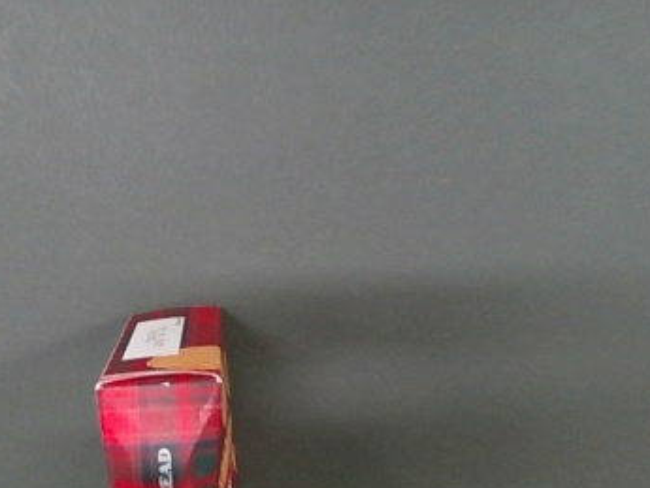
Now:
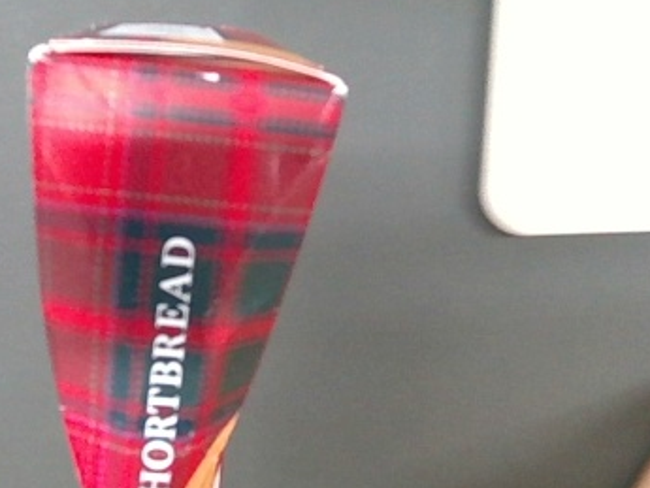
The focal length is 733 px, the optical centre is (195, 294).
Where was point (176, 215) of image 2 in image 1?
moved
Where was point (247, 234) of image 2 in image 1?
moved
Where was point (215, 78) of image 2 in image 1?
moved
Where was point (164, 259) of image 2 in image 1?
moved
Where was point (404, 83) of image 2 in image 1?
out of view
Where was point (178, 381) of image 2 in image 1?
moved
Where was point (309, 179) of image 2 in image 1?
moved
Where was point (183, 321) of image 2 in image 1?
moved
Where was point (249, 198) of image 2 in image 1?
moved
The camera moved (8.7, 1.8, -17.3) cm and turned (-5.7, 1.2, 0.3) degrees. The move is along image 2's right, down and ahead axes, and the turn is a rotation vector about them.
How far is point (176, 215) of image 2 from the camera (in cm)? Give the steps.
Same point in image 1: it moved, so can't triangulate
Estimated depth: about 9.9 cm
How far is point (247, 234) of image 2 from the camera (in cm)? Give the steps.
Same point in image 1: it moved, so can't triangulate
Estimated depth: about 10.2 cm
